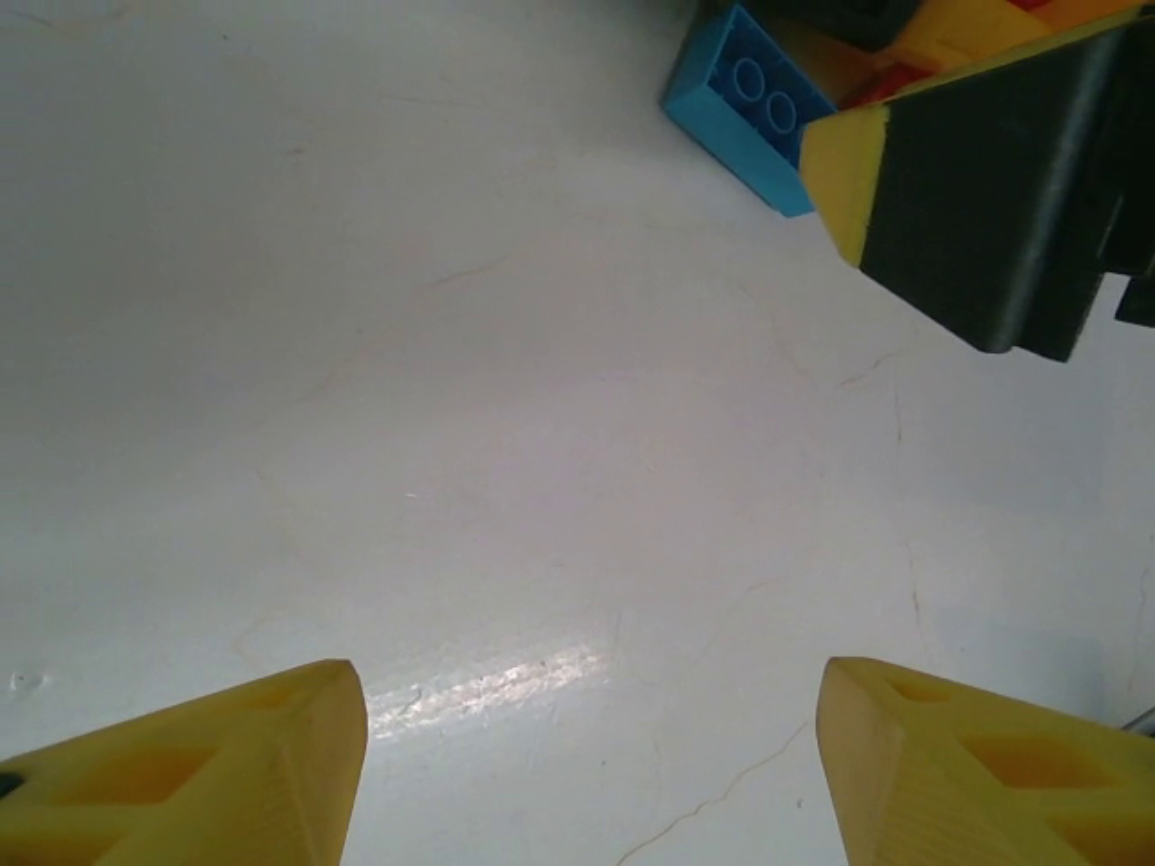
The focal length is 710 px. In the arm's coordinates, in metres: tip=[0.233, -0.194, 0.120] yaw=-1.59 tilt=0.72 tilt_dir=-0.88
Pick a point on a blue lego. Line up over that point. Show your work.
Blue lego: pixel (740, 98)
Where the gripper would land: (360, 569)
Error right in the picture ≈ 0.110 m
Error up in the picture ≈ 0.137 m
Picture right, in the arm's axes = (cos(yaw), sin(yaw)) = (cos(-1.59), sin(-1.59)) = (-0.019, -1.000)
Picture up, in the arm's axes = (-sin(yaw), cos(yaw)) = (1.000, -0.019)
Move = error right × picture right + error up × picture up = 0.110 × (-0.019, -1.000) + 0.137 × (1.000, -0.019) = (0.135, -0.113) m
New position = tip + move = (0.233, -0.194) + (0.135, -0.113) = (0.368, -0.307) m
Distance to move = √(0.135² + (-0.113)²) = 0.176 m
Lined up to begin with (within 0.02 m)? 0.176 ≥ 0.02, so no
